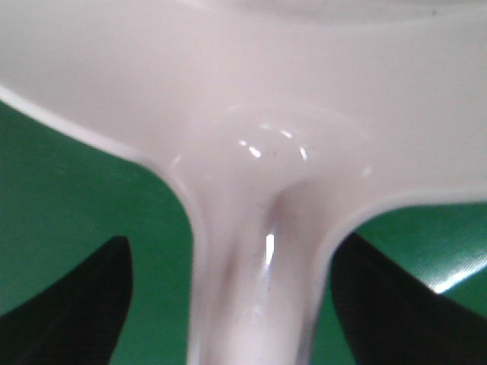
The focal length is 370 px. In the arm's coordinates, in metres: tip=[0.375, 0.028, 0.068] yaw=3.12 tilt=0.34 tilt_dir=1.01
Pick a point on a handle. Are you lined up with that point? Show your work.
Handle: at (256, 289)
Where the gripper would land: (232, 258)
Gap right in the image ~ 0.008 m
Gap up in the image ~ 0.001 m
Image right, in the arm's axes = (cos(yaw), sin(yaw)) = (cos(3.12), sin(3.12)) = (-1.000, 0.022)
Image up, in the arm's axes = (-sin(yaw), cos(yaw)) = (-0.022, -1.000)
Move = gap right * image right + gap up * image up = 0.008 * (-1.000, 0.022) + 0.001 * (-0.022, -1.000) = (-0.008, -0.001) m
Target = tip + move = (0.375, 0.028) + (-0.008, -0.001) = (0.367, 0.027) m
Length of the move = sqrt((-0.008)**2 + (-0.001)**2) = 0.008 m
Lined up (within 0.02 m)? 0.008 < 0.02, so yes
